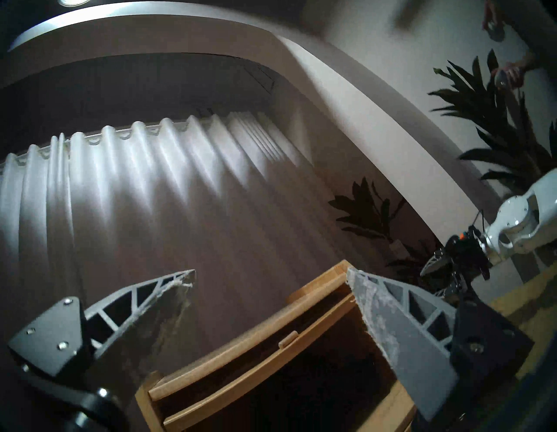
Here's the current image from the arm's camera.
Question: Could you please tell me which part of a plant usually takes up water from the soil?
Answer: The roots usually take up water from the soil.

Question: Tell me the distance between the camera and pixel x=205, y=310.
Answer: 986 millimetres, roughly.

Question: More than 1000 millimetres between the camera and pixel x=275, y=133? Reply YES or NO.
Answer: YES

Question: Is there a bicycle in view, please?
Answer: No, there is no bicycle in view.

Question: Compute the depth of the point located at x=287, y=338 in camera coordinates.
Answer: I'd estimate 284 millimetres.

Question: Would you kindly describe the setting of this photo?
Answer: It appears to be a dimly lit indoor room with a curved arch overhead.

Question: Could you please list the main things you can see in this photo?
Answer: I can see two gripper fingers, a wooden object, a pale curtain, some dark-leaved plants and part of a white robot arm.

